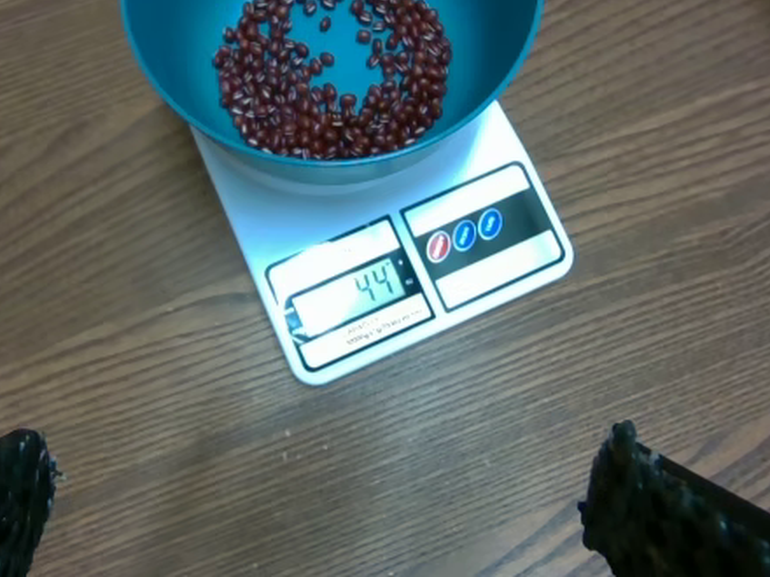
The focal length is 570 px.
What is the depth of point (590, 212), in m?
0.304
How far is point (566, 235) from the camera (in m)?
0.302
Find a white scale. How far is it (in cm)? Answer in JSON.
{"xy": [387, 256], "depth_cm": 28.0}
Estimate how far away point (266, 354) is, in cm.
28.9
